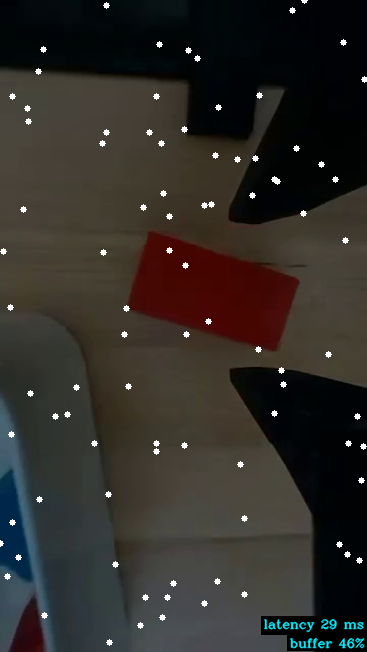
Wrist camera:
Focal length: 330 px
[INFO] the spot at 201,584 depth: 15.9 cm
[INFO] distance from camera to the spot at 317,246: 14.0 cm
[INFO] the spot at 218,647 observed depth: 16.5 cm
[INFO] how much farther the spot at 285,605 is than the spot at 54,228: 3.4 cm
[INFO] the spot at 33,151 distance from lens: 12.6 cm
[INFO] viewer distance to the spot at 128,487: 14.9 cm
